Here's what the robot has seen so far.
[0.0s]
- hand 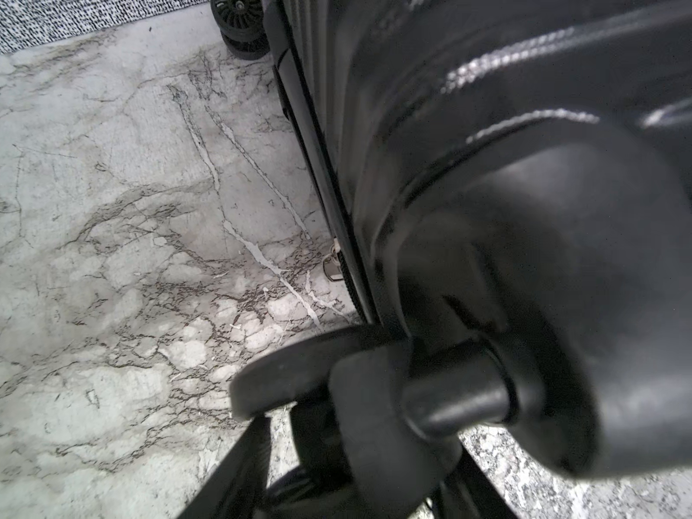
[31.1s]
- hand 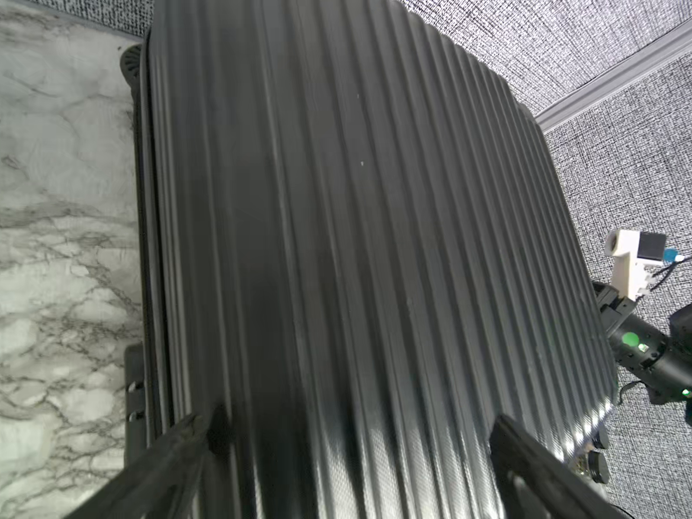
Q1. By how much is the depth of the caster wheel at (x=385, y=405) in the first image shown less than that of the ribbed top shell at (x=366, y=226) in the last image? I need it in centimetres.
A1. 7.3 cm

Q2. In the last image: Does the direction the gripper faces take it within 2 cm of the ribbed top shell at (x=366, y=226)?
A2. Nope

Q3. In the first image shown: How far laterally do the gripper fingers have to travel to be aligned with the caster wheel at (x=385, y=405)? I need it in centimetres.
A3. 0.9 cm right

